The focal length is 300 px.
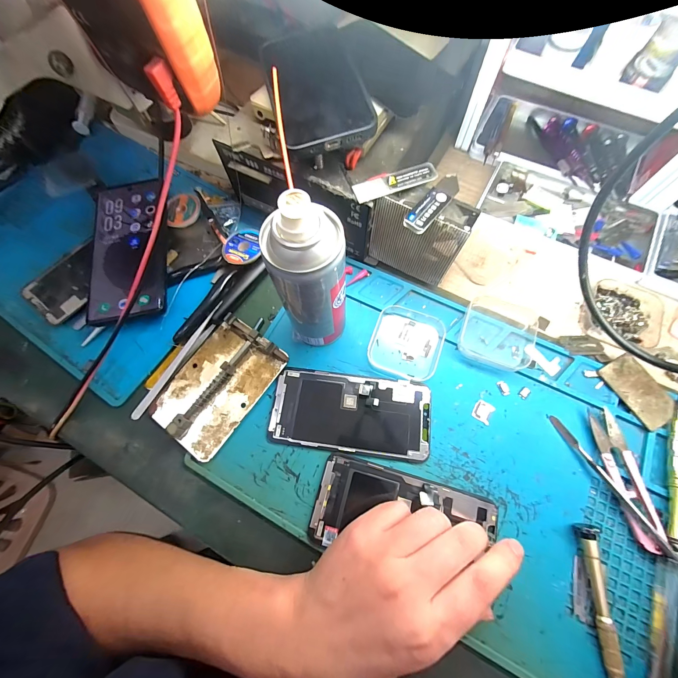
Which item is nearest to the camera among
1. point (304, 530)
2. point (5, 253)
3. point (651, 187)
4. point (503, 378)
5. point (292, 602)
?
point (292, 602)

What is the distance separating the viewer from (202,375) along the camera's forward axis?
0.279 m

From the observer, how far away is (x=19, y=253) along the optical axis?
34.3 centimetres

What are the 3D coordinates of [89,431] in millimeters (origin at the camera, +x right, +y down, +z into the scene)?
(-223, 83, 266)

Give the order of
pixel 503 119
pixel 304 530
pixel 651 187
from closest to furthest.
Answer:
pixel 304 530 → pixel 651 187 → pixel 503 119

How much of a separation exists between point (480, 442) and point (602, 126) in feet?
1.383

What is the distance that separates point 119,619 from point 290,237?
11.22 inches

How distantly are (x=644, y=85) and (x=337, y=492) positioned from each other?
452mm

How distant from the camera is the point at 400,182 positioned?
24.1 centimetres

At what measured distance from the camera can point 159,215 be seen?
235 mm

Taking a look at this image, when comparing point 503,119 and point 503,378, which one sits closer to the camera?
point 503,378

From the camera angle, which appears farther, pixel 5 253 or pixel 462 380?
pixel 5 253

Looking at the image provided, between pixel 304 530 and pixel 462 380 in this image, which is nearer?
pixel 304 530

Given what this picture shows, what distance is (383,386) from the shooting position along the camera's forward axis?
0.893 feet

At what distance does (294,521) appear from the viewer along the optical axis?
238 millimetres

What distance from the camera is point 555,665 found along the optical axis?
0.203 meters

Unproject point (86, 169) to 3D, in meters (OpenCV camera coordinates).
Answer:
(-0.306, -0.205, 0.360)

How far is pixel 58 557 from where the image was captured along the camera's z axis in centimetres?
22.7

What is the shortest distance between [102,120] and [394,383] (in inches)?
20.03

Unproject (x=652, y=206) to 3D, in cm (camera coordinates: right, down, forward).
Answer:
(33.5, -14.2, 31.8)

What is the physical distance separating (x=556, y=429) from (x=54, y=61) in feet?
1.674

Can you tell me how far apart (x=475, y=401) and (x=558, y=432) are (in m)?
0.071

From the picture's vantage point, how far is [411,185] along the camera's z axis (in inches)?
9.48
